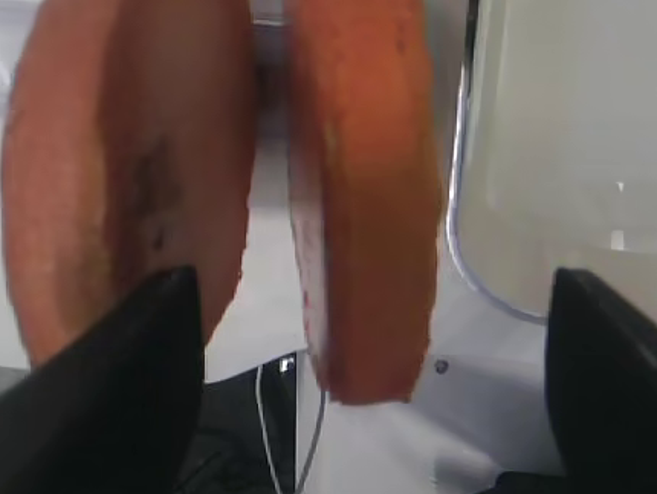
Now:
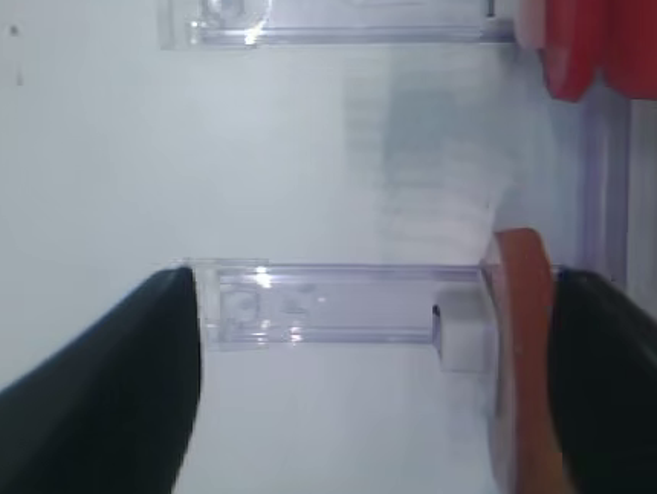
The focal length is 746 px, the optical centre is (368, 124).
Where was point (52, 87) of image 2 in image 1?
out of view
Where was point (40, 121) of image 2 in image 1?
out of view
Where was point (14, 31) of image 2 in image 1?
out of view
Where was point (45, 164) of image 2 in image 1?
out of view
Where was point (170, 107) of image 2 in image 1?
out of view
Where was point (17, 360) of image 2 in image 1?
out of view
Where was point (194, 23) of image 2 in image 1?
out of view
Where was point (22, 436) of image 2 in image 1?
on the gripper
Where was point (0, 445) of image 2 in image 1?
on the gripper
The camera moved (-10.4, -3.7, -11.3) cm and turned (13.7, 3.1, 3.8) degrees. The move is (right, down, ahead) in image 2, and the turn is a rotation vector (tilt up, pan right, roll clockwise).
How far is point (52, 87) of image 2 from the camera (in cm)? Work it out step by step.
Match in image 1: out of view, so can't triangulate
Estimated depth ≈ 30.9 cm
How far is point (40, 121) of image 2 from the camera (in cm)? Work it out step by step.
Match in image 1: out of view, so can't triangulate
Estimated depth ≈ 31.2 cm
